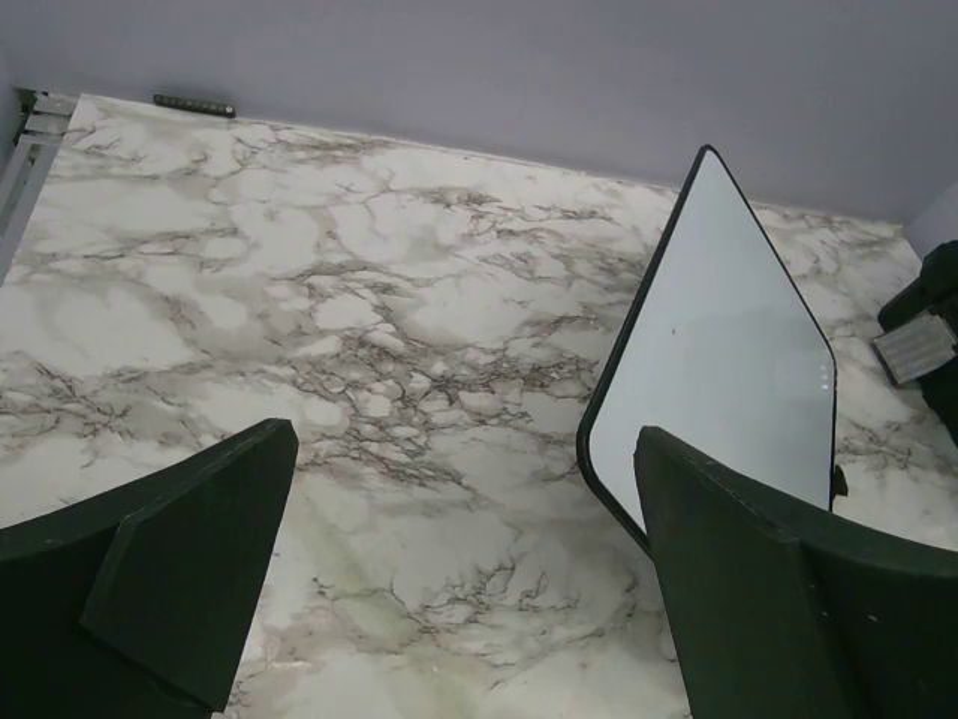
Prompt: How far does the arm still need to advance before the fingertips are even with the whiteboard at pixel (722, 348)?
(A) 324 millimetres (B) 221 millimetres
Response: B

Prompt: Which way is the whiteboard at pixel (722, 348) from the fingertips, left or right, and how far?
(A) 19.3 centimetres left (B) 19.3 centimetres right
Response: B

